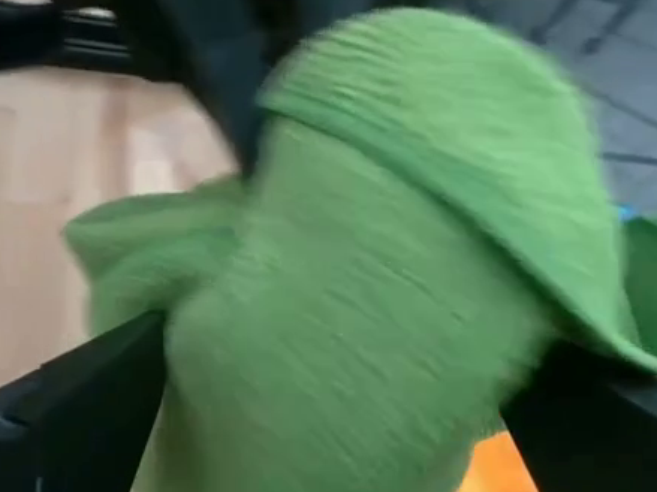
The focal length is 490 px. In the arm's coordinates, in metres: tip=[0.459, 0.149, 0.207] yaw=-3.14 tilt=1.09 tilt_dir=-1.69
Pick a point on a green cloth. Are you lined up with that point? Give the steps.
Green cloth: pixel (403, 259)
Spot straight below the gripper: (331, 328)
Error right in the image: about -0.003 m
Error up in the image: about -0.013 m, ignoring height (the point only appears above the landing spot because of the viewpoint)
Image right, in the arm's axes = (cos(yaw), sin(yaw)) = (cos(-3.14), sin(-3.14)) = (-1.000, -0.002)
Image up, in the arm's axes = (-sin(yaw), cos(yaw)) = (0.002, -1.000)
Move = error right * image right + error up * image up = -0.003 * (-1.000, -0.002) + (-0.013) * (0.002, -1.000) = (0.003, 0.013) m
Target = tip + move = (0.459, 0.149) + (0.003, 0.013) = (0.462, 0.162) m
Length of the move = sqrt(0.003^2 + 0.013^2) = 0.013 m
Lined up (within 0.02 m)? 0.013 < 0.02, so yes
